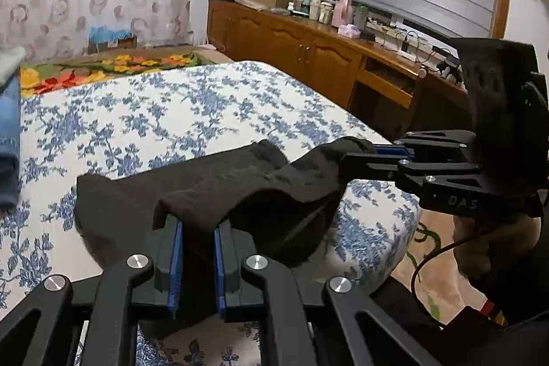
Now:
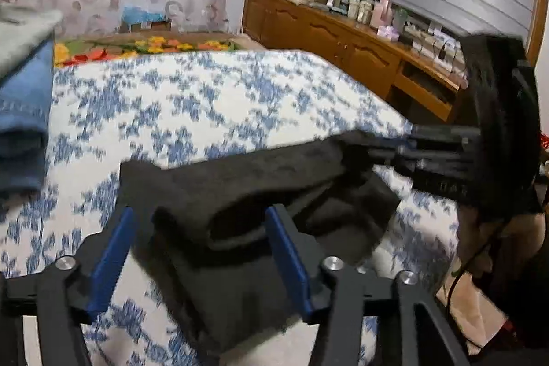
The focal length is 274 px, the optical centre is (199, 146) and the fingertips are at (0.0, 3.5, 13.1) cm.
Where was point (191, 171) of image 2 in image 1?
[134, 180]
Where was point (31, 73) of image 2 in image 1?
[2, 108]
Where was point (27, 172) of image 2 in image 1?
[5, 190]
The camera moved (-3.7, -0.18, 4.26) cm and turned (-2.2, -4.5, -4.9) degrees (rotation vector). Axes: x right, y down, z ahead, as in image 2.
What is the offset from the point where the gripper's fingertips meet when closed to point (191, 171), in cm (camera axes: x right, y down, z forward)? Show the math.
In image 1: (134, 180)
Lens distortion: small
Without the rotation = (134, 180) rotated by (2.2, 4.5, 4.9) degrees = (154, 164)
Parallax in x = 154 - 191 = -37 px
Pixels from centre = 154 - 199 = -45 px
Depth = (focal length × move right - pixels from centre × move ahead) / parallax = (274 × (-3.7) - (-45) × 4.26) / (-37) = (-1013.8 - (-191.7)) / (-37) = -822.1 / (-37) = 22.2 cm
Right of the camera = (x - centre x) × depth / focal length = (191 - 199) × 22.2 / 274 = -0.6 cm
Down from the camera = (y - centre y) × depth / focal length = (171 - 146) × 22.2 / 274 = 2.0 cm
From the fingertips = (right, down, depth) - fingertips = (-0.6, 2.0, 22.2) - (0.0, 3.5, 13.1) = (-0.6, -1.5, 9.1) cm
Between the fingers? no
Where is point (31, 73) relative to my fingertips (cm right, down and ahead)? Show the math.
In image 1: (2, 108)
Lens distortion: large, but it has little effect on this depth
Without the rotation = (2, 108) rotated by (2.2, 4.5, 4.9) degrees = (36, 84)
Parallax in y = 84 - 73 = 11 px
Pixels from centre = 84 - 146 = -62 px
Depth = (focal length × move down - pixels from centre × move ahead) / parallax = (274 × (-0.18) - (-62) × 4.26) / 11 = (-49.32 - (-264.12)) / 11 = 214.8 / 11 = 19.5 cm
Right of the camera ≈ -14.3 cm
Down from the camera ≈ -6.2 cm
From the fingertips = (right, down, depth) - fingertips = (-14.3, -6.2, 19.5) - (0.0, 3.5, 13.1) = (-14.3, -9.7, 6.4) cm
Between the fingers? no
